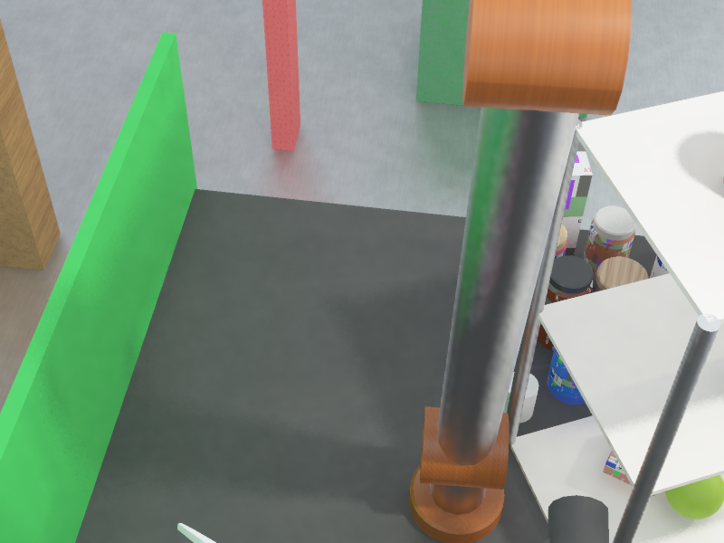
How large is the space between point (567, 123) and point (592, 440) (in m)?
0.81

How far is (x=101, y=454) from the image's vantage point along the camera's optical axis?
146.0 cm

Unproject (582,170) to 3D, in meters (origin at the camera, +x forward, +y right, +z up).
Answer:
(1.562, 0.313, 0.143)

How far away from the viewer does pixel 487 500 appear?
1395mm

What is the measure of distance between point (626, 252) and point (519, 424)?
1.067 ft

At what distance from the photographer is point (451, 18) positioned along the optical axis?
10.100 feet

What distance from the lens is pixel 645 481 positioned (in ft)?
3.54

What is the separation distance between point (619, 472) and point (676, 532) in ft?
0.33

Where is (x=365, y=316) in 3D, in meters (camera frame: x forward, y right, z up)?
(1.638, 0.005, -0.067)

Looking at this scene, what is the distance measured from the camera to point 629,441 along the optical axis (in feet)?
3.81

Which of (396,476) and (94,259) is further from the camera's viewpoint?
(396,476)

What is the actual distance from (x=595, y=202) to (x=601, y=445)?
64.87 inches

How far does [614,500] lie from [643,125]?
570 mm

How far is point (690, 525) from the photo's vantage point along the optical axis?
1407 mm

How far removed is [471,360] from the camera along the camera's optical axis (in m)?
1.07

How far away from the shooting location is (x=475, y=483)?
130.5 cm

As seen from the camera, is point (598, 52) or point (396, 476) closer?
point (598, 52)

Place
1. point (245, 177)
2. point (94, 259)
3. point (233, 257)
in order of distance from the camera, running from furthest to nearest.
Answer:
1. point (245, 177)
2. point (233, 257)
3. point (94, 259)

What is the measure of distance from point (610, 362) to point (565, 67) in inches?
23.46

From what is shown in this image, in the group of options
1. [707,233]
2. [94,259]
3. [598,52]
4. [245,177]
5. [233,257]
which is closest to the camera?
[598,52]

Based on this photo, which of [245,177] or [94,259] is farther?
[245,177]

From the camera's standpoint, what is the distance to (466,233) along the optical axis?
924 mm

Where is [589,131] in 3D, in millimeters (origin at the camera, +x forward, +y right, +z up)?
(1064, 220, 135)
